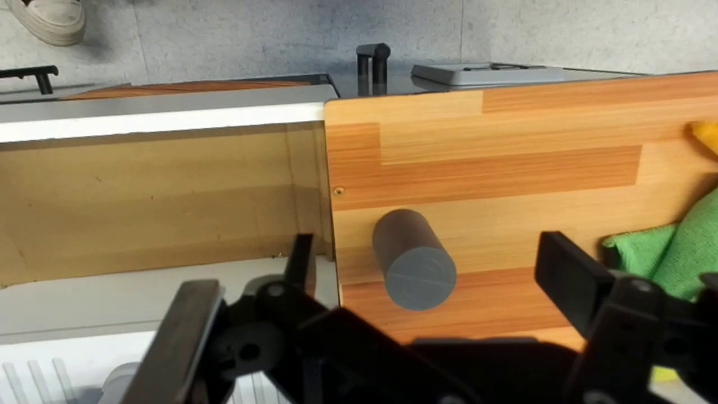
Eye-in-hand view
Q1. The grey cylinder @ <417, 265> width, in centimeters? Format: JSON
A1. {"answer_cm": 3.9}

